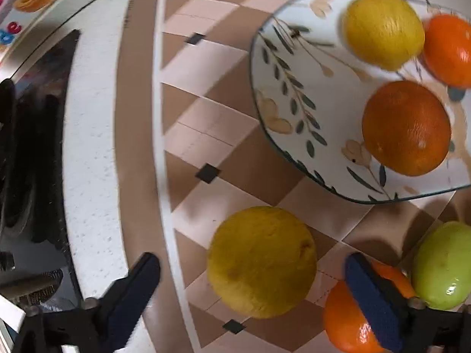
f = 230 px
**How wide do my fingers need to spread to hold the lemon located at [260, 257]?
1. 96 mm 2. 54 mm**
2

